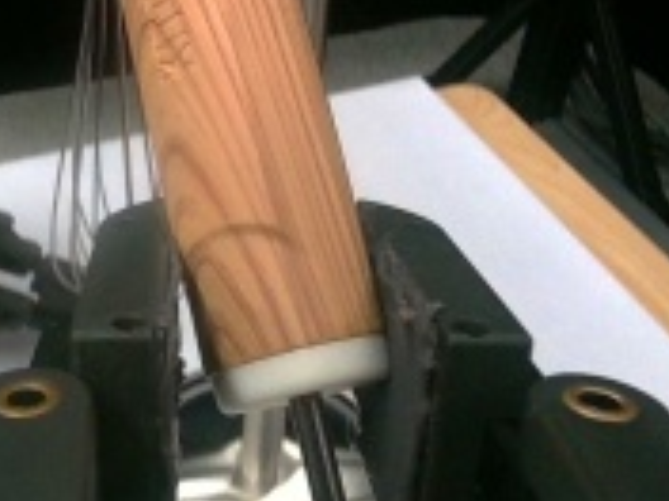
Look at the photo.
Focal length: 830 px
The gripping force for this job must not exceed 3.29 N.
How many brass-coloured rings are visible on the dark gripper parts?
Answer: Two
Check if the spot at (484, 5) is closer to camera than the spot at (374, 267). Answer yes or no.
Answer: no
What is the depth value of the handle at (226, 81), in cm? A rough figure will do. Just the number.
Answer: 10
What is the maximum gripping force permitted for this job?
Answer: 3.29 N
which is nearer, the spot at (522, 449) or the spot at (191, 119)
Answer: spot at (522, 449)
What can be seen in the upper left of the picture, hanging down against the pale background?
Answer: Thin looped metal wires
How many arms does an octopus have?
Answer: Eight arms
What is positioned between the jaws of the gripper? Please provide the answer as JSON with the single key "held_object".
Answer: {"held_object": "wooden handle with a white end"}
